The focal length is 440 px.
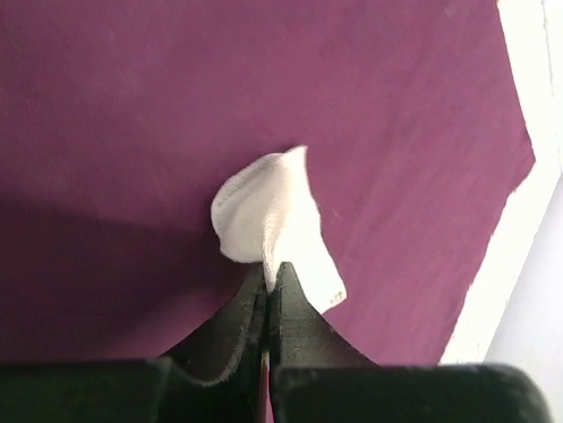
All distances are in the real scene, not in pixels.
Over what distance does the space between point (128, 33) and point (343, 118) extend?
3.83 inches

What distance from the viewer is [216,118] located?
0.127 meters

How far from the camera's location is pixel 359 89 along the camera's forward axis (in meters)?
0.177

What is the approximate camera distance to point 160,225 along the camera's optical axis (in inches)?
4.94

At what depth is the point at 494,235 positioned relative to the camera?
49.6 centimetres

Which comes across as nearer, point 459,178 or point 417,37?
point 417,37

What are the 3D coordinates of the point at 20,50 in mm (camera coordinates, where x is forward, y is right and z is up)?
(85, -50, 31)

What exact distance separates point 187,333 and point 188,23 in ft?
0.317

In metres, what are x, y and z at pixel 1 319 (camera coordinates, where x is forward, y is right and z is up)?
(0.101, -0.062, -0.024)

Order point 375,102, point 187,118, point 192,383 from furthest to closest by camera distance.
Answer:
point 375,102, point 187,118, point 192,383

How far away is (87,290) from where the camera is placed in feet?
0.379

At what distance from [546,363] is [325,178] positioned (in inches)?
32.85

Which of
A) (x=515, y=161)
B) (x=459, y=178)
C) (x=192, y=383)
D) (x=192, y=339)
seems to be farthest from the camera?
(x=515, y=161)

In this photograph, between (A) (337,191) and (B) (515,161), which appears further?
(B) (515,161)

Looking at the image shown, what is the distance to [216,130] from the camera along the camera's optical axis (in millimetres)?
129

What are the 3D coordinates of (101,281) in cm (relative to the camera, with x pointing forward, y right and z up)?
(11.7, -4.7, -1.8)

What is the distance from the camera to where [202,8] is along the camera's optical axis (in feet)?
0.364

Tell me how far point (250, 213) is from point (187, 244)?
2.2 cm

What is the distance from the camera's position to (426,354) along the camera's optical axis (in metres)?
0.418

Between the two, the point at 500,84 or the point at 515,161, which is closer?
the point at 500,84

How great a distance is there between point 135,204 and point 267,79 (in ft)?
0.183

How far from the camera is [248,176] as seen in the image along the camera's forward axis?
0.143 m

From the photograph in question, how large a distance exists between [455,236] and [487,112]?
104 millimetres
